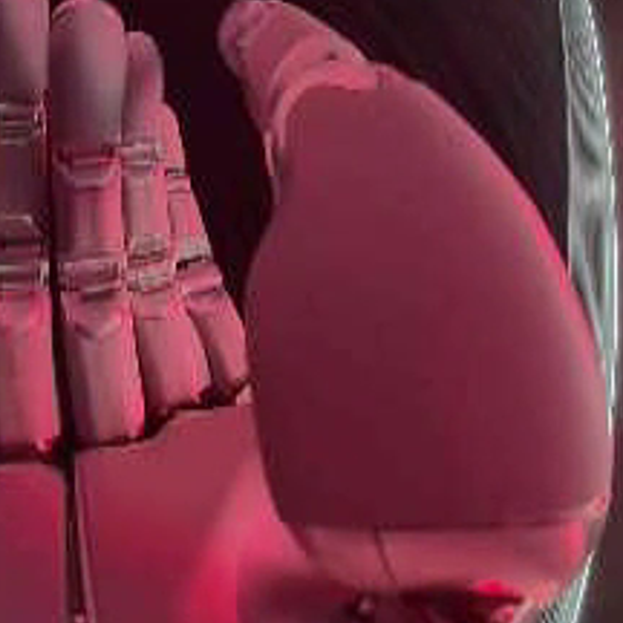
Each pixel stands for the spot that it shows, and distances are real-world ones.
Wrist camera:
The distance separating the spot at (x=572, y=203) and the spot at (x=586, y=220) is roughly 0.4 ft.
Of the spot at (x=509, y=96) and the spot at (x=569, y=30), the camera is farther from the spot at (x=569, y=30).
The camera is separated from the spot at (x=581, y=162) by 6.3 ft.
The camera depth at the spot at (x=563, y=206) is 6.2 ft.
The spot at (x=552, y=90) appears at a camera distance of 6.2 ft.
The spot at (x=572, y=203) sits 6.3 ft from the camera.
